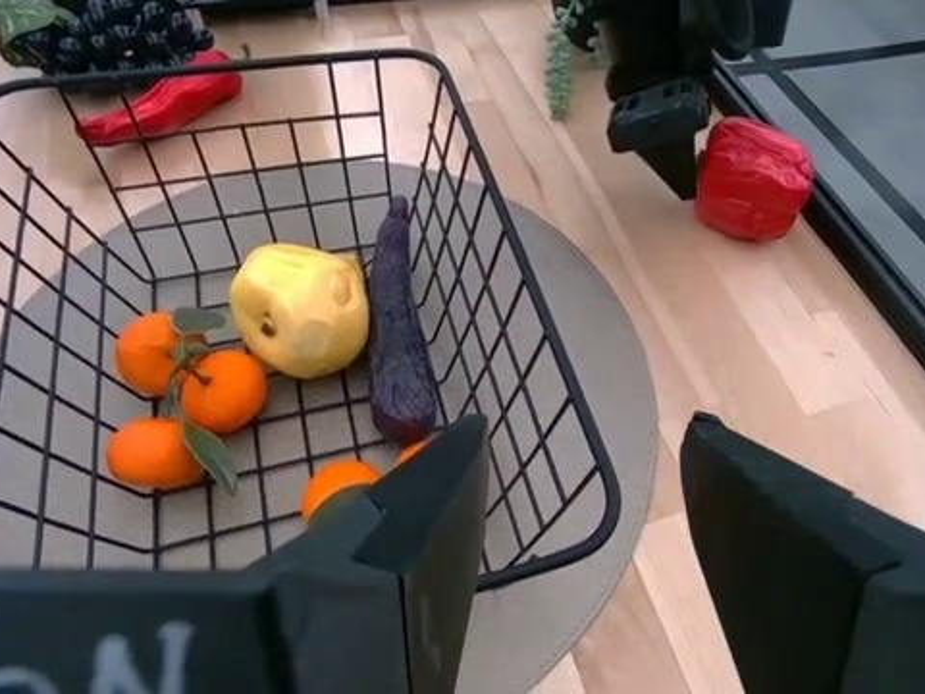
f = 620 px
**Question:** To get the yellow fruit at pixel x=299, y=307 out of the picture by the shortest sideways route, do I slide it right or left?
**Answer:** left

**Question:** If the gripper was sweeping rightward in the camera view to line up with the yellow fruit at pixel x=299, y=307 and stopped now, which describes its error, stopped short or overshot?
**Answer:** overshot

